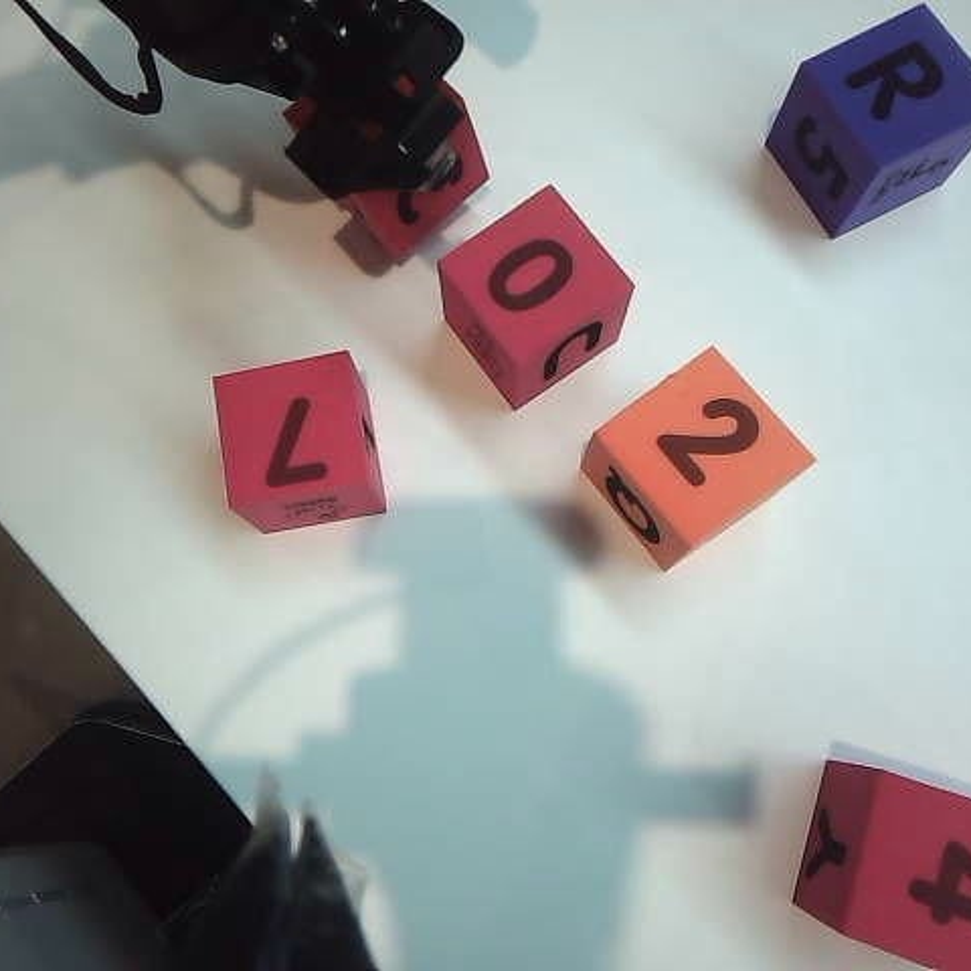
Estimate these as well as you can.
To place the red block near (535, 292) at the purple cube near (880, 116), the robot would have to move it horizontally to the right in the image.
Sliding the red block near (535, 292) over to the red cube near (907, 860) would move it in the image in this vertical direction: down.
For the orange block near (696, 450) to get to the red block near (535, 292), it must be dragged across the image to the left.
